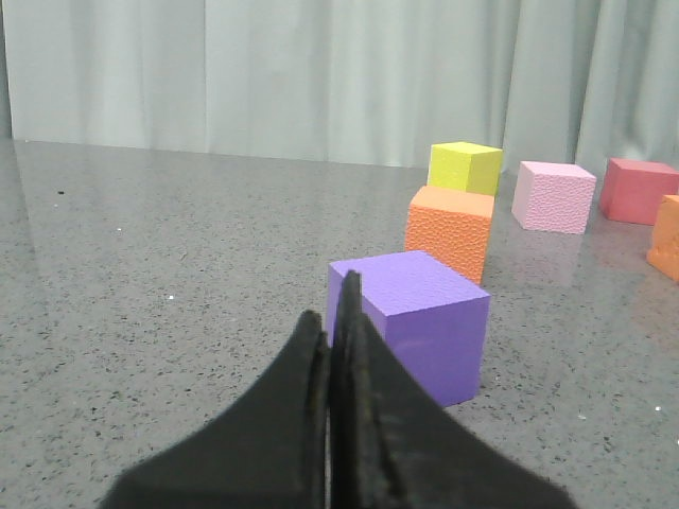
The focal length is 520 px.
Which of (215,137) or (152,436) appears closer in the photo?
(152,436)

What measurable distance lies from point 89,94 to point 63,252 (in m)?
0.443

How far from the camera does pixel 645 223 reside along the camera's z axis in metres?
0.578

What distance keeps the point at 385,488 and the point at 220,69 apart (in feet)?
2.465

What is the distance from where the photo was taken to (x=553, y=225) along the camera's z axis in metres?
0.532

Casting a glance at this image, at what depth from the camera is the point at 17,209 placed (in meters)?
0.494

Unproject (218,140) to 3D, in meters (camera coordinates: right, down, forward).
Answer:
(-0.182, -0.135, 0.775)

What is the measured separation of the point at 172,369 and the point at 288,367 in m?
0.206

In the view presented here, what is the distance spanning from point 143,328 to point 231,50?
0.528 metres

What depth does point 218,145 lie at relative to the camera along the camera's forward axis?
778 millimetres

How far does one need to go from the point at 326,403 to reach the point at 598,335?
29.2cm

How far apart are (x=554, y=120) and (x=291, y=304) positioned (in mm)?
564

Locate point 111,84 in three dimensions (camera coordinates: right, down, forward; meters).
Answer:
(-0.330, -0.212, 0.758)

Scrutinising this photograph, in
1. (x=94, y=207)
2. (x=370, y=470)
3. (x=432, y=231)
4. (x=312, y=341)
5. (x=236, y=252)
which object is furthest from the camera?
(x=94, y=207)

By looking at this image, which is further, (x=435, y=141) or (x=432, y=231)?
(x=435, y=141)

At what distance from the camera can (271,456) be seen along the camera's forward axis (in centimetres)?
6.2

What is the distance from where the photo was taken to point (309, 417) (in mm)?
79

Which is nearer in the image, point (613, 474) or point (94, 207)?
point (613, 474)

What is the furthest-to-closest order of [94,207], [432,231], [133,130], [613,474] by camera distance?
[133,130] > [94,207] > [432,231] > [613,474]

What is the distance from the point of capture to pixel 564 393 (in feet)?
0.914

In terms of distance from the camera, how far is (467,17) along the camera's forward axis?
70.9cm

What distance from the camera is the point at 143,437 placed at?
229 millimetres

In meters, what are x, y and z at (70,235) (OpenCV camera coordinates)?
(-0.226, 0.004, 0.440)
